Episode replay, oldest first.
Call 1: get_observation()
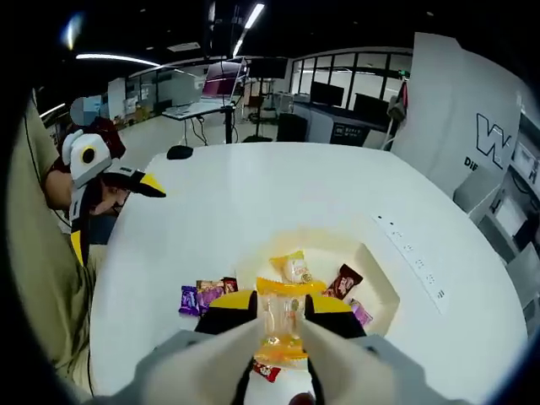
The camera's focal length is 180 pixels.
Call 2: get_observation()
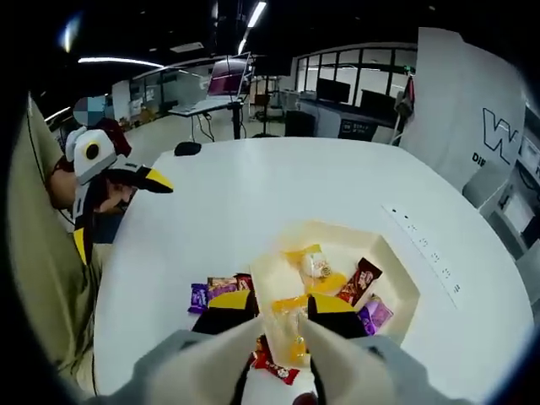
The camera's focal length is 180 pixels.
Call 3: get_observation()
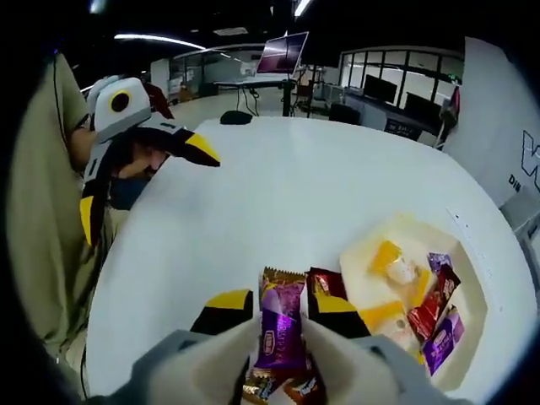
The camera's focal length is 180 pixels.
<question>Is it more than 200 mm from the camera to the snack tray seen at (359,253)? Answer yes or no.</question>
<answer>no</answer>
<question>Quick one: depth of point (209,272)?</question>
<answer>~152 mm</answer>
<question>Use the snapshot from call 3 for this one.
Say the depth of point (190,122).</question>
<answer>~2891 mm</answer>
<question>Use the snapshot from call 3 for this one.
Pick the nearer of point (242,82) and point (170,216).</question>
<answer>point (170,216)</answer>
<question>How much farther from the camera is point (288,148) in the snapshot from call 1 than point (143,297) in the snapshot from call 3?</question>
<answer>501 mm</answer>
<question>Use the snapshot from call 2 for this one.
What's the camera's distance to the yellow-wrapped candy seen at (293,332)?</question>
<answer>~148 mm</answer>
